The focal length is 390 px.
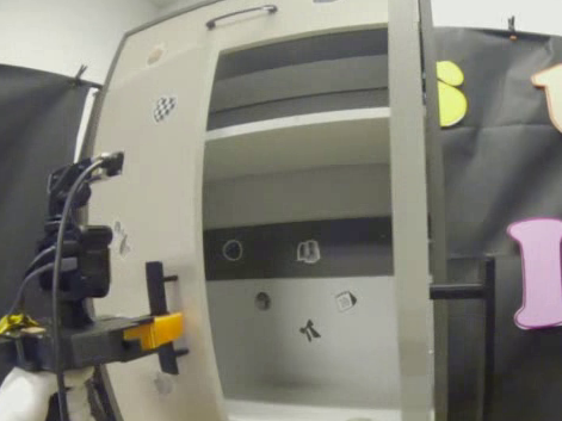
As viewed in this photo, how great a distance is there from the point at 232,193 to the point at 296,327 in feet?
1.127

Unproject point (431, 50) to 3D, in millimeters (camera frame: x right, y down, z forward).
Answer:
(160, -234, 415)

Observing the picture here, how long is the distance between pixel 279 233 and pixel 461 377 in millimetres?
600

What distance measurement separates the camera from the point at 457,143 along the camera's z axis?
2.986 ft

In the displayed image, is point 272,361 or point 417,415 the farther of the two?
point 272,361

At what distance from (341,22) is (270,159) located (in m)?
0.275

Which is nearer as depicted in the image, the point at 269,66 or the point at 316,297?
the point at 269,66

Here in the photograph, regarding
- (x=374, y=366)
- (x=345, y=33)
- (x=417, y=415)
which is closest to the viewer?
(x=417, y=415)

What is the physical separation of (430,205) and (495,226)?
0.592m

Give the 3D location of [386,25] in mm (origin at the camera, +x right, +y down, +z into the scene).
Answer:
(113, -296, 463)

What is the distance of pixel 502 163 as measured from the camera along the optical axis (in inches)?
33.65

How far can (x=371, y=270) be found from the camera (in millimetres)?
726

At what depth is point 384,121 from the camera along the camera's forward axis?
0.446 meters

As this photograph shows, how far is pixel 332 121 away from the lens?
1.508 feet

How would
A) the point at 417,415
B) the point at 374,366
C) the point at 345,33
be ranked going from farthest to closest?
the point at 374,366, the point at 345,33, the point at 417,415

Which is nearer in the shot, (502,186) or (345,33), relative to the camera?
(345,33)

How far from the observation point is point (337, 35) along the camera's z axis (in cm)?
49.9

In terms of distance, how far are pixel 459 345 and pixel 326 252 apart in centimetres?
43.4

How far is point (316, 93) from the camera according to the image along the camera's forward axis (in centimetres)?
75.9

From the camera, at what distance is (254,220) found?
781 millimetres

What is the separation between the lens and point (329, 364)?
732 mm

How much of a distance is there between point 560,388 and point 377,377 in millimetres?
537

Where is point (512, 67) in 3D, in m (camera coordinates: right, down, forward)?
(0.603, -0.518, 0.906)
